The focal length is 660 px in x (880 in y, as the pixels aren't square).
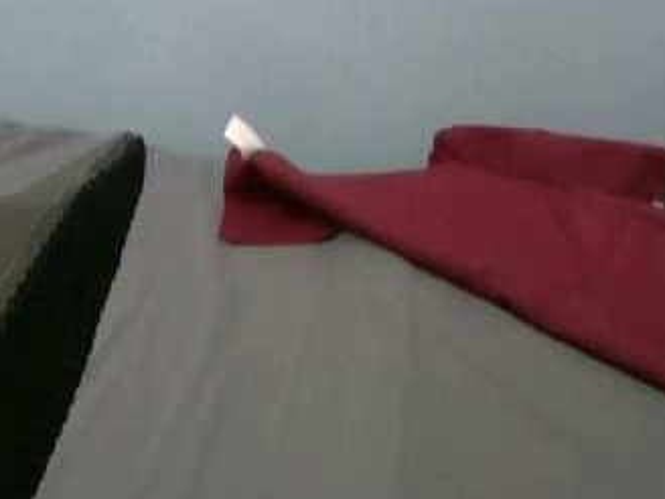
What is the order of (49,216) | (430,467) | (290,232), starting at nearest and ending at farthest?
1. (49,216)
2. (430,467)
3. (290,232)

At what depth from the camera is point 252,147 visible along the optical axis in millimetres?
520

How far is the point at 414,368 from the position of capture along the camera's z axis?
39.7cm

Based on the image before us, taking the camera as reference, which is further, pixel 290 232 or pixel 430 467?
pixel 290 232

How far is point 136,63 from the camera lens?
541mm

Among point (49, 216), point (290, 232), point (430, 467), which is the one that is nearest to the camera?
point (49, 216)

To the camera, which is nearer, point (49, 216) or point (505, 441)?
point (49, 216)

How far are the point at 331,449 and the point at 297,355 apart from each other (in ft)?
0.196

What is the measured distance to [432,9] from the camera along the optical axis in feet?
1.583

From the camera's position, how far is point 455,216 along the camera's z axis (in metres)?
0.479

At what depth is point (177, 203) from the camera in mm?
507

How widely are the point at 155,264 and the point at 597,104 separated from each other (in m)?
0.337

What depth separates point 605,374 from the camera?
0.390 m

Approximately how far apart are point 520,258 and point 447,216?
0.192 ft

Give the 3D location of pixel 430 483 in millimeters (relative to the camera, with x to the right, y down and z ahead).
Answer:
(50, 88, 340)

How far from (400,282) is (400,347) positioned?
51mm

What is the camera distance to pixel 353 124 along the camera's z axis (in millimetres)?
533

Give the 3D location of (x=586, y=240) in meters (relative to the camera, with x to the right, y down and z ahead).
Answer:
(0.180, -0.005, 0.460)

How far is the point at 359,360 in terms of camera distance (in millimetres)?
399

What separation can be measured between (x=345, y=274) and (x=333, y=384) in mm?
83

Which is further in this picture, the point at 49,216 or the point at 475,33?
the point at 475,33

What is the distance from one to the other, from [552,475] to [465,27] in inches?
10.02

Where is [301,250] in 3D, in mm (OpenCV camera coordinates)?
(-22, 0, 469)
